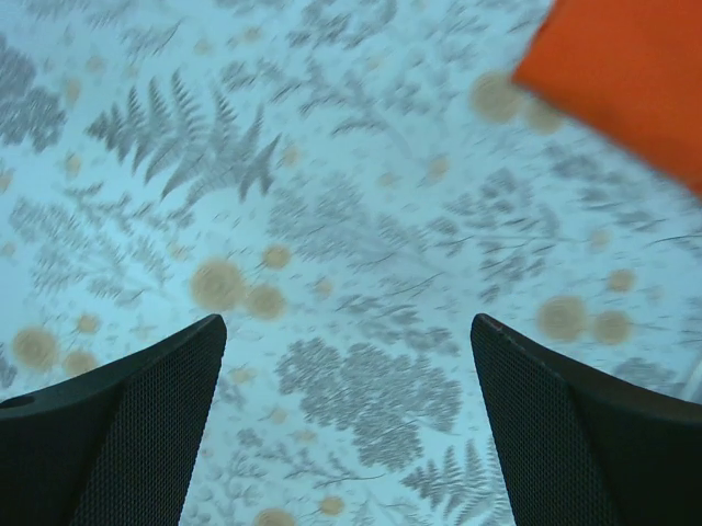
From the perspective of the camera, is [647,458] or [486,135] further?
[486,135]

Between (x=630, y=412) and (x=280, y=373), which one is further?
(x=280, y=373)

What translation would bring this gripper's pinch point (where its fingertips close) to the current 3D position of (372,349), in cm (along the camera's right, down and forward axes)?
(1.9, 4.7, 20.5)

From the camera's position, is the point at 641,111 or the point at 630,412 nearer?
the point at 630,412

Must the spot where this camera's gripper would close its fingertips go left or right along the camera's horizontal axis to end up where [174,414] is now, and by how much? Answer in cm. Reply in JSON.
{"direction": "left", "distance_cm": 4.2}

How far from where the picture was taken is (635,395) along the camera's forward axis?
0.261 feet

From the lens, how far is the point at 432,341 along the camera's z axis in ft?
1.151

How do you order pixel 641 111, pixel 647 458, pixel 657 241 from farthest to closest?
pixel 657 241 → pixel 641 111 → pixel 647 458

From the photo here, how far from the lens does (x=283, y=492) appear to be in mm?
372

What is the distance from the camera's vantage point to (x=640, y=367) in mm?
345

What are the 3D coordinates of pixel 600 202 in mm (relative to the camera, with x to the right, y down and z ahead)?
(194, -51, 332)

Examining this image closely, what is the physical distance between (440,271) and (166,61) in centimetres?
27.2

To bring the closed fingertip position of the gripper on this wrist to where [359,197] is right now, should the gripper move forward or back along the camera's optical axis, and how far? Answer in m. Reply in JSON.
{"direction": "forward", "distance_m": 0.191}

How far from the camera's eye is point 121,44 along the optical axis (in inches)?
13.19

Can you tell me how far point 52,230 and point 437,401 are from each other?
1.149 ft

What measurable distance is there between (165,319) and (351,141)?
0.212 m

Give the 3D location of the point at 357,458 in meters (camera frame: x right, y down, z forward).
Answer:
(0.005, 0.163, 0.366)

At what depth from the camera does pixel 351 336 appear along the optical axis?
0.354m

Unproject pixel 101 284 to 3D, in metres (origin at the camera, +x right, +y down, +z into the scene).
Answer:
(-0.209, 0.014, 0.358)

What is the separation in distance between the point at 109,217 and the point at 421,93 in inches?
10.63

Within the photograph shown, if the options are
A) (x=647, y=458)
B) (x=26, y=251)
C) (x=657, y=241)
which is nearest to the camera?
(x=647, y=458)

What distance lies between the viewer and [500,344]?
12.0cm

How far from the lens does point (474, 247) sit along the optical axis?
34.1cm

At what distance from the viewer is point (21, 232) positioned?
0.356 meters

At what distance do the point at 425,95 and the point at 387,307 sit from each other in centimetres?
16.7

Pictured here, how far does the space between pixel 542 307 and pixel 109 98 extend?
1.261 feet

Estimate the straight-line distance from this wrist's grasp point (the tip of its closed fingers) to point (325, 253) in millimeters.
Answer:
201
